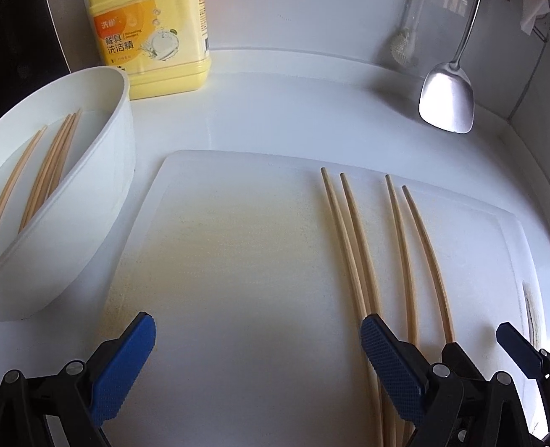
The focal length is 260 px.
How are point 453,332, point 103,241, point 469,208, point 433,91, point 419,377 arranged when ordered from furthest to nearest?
point 433,91 > point 469,208 > point 103,241 > point 453,332 > point 419,377

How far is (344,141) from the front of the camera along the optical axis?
0.811 feet

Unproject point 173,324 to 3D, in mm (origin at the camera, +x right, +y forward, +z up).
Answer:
(-58, 132, -57)

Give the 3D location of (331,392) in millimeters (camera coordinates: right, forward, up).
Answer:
(32, 115, -90)

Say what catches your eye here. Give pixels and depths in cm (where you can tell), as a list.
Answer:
- white cutting board [242,256]: 15.8 cm
- yellow dish soap bottle [151,29]
- white bowl [90,214]: 13.4 cm

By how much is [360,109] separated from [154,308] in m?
0.31

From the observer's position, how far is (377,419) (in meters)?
0.10

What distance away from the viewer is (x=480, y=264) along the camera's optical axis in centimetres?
16.7

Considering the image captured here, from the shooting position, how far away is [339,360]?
0.13 meters

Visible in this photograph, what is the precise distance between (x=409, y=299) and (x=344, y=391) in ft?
0.23

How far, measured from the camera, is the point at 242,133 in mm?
242

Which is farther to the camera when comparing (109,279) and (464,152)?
(464,152)

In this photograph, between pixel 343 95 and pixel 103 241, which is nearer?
pixel 103 241

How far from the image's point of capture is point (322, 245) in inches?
6.52

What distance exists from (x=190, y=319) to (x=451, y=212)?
0.743 feet

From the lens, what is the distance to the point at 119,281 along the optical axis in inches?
5.63

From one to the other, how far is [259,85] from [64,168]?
25.2 centimetres

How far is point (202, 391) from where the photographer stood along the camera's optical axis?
0.368 ft
